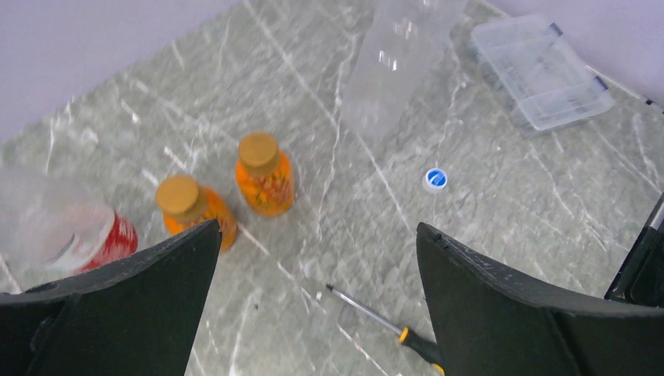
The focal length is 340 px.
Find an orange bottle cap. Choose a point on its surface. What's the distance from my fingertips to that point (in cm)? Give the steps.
Where the fingertips would meet: at (317, 230), depth ≈ 14.9 cm
Orange bottle cap: at (259, 146), depth ≈ 33.7 cm
Forward = object depth - fingertip depth = 33.7 - 14.9 = 18.8 cm
Right of the fingertips ≈ -6.5 cm
Down from the fingertips ≈ -6.1 cm
Distance = sqrt(forward^2 + right^2 + down^2) = sqrt(18.8^2 + (-6.5)^2 + (-6.1)^2) = 20.8 cm
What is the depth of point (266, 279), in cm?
40.0
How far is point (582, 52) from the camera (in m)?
0.610
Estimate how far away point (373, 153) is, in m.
0.479
